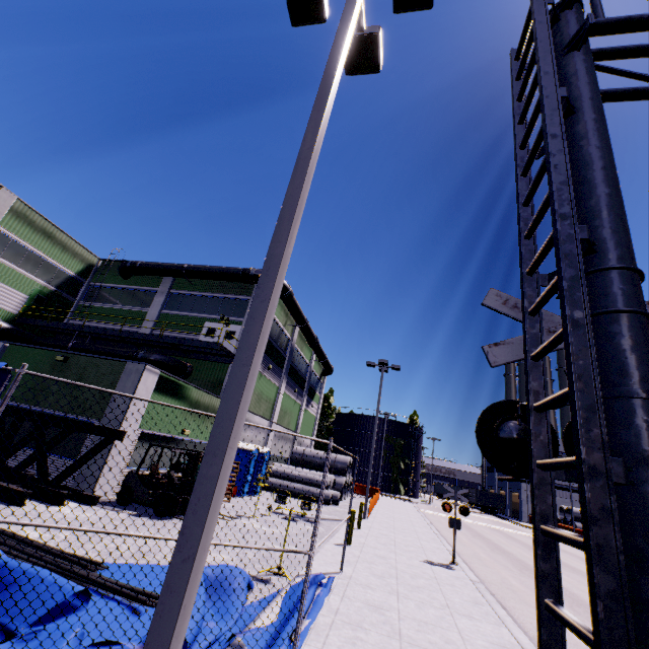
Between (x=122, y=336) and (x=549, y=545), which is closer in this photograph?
(x=549, y=545)

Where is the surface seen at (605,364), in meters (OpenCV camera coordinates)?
(2.15, 0.31, 2.48)

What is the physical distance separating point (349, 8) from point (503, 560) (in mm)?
23462

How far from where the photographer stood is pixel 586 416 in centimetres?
212

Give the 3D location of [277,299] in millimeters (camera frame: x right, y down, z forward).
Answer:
(-453, -239, 3115)

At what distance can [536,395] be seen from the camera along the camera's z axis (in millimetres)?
2938

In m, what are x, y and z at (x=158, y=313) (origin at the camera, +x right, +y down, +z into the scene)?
(-12.55, -0.81, 24.56)

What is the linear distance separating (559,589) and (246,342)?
301 centimetres

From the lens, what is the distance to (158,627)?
207 cm

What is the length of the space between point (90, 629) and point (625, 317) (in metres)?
7.37

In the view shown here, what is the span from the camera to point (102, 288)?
27.1 m

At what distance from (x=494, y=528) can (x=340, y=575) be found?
3410 centimetres

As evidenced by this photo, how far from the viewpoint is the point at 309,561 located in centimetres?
480

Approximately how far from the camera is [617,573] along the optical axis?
1.79 metres

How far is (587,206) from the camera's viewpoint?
3041 millimetres

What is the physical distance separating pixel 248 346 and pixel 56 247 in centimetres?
3021

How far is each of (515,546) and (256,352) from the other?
30692 mm

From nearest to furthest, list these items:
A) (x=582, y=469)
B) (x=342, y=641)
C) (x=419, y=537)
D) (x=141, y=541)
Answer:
(x=582, y=469) < (x=342, y=641) < (x=141, y=541) < (x=419, y=537)

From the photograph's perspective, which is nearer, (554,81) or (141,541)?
(554,81)

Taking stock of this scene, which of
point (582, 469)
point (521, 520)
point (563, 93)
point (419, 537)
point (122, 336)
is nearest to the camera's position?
point (582, 469)

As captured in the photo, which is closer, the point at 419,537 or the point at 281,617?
the point at 281,617

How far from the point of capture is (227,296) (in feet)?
79.6

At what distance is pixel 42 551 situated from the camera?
21.7 ft
